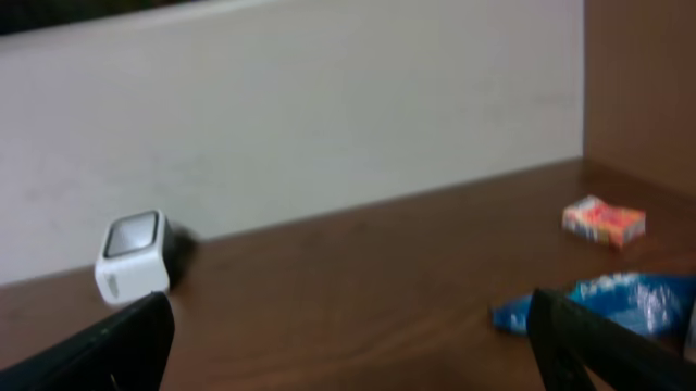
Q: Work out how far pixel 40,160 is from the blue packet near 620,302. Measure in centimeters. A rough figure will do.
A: Roughly 76 centimeters
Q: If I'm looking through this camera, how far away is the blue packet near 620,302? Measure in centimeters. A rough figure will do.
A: Roughly 30 centimeters
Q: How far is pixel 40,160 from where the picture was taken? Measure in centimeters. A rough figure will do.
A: Roughly 54 centimeters
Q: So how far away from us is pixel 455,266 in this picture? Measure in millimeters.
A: Roughly 443 millimeters
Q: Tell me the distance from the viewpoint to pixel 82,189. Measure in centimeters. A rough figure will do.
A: Roughly 56 centimeters
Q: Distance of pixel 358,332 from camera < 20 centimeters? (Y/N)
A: N
